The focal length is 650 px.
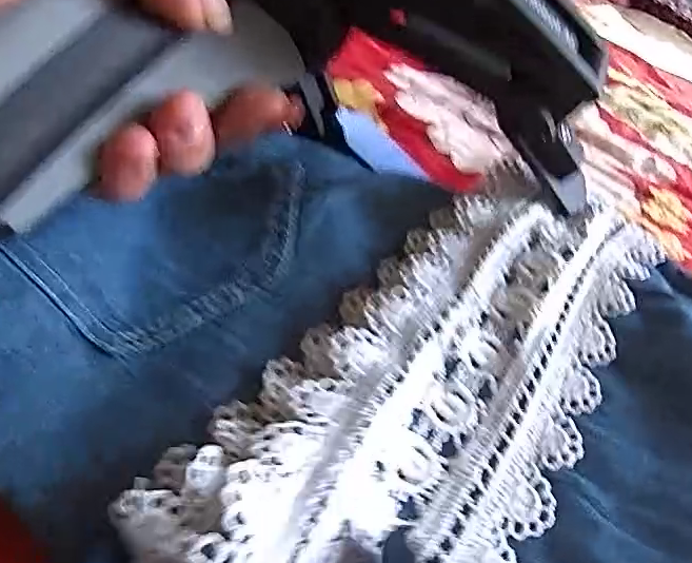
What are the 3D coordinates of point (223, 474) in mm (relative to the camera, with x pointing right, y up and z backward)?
(-23, -37, -118)

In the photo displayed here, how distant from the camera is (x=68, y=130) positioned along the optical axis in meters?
0.106

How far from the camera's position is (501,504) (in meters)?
0.140

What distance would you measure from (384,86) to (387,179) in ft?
0.437

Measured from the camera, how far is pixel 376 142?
24.4 centimetres

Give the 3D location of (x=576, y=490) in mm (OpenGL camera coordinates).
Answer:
(58, -49, -146)

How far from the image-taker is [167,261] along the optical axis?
18.2 centimetres

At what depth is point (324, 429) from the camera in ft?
0.453

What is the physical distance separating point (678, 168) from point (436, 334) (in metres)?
0.289

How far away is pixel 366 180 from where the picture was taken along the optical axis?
0.731 ft

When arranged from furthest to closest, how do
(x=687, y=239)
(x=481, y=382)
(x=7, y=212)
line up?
(x=687, y=239)
(x=481, y=382)
(x=7, y=212)

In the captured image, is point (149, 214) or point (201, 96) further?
point (149, 214)

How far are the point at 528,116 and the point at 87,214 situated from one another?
12.7 cm

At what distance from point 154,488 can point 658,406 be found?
13.6cm

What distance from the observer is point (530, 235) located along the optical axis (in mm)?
198

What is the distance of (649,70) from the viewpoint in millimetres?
652

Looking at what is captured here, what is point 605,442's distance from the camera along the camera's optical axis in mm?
155

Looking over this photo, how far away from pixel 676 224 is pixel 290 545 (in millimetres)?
280

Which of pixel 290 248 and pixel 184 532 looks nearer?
pixel 184 532

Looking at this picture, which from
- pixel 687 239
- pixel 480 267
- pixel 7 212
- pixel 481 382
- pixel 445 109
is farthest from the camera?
pixel 445 109

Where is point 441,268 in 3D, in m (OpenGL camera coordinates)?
(0.027, 0.004, -0.182)

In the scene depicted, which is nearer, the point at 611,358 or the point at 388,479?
the point at 388,479
